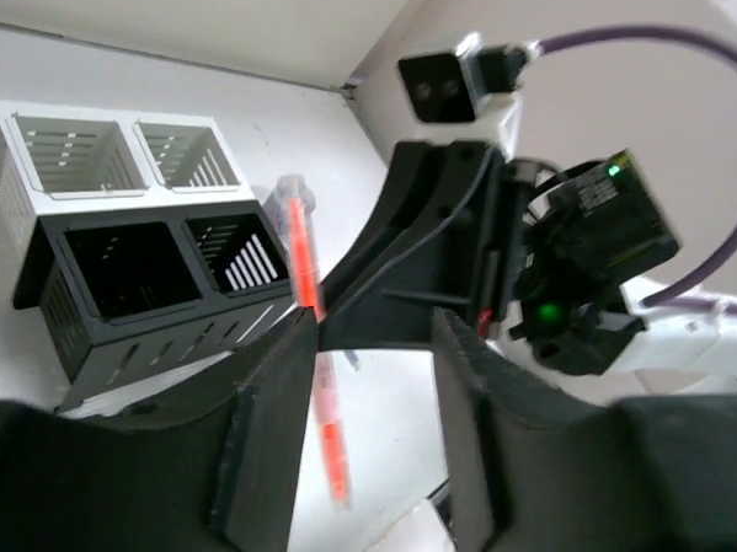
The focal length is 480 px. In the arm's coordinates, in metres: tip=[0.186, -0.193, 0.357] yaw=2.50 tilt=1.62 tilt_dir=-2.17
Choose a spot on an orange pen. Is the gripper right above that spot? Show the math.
Orange pen: pixel (303, 251)
Spot straight below the gripper: (99, 543)
Offset right in the image ≈ -0.020 m, after correcting for the viewing angle (in raw pixels, the point is right of the landing spot)
Offset up in the image ≈ 0.027 m
Image right, in the arm's axes = (cos(yaw), sin(yaw)) = (cos(2.50), sin(2.50)) = (-0.801, 0.598)
Image up, in the arm's axes = (-sin(yaw), cos(yaw)) = (-0.598, -0.801)
Move = offset right × image right + offset up × image up = -0.020 × (-0.801, 0.598) + 0.027 × (-0.598, -0.801) = (0.000, -0.034) m
Goal = tip + move = (0.186, -0.193) + (0.000, -0.034) = (0.186, -0.227) m
Length of the move = √(0.000² + (-0.034)²) = 0.034 m
Lined up (within 0.02 m)? 0.034 ≥ 0.02, so no
